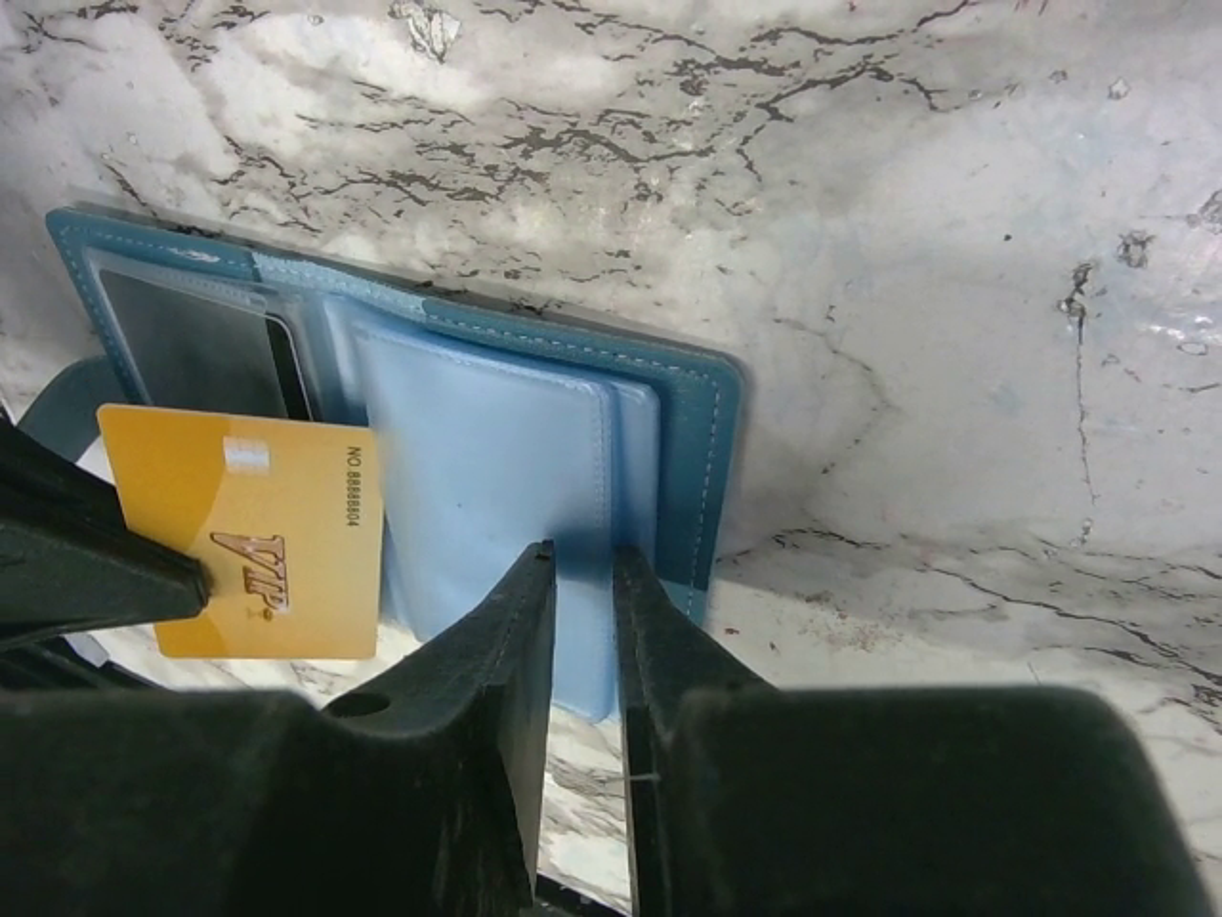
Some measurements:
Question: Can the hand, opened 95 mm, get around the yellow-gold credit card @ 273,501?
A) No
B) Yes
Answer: B

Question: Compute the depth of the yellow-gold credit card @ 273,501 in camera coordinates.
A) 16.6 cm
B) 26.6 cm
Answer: A

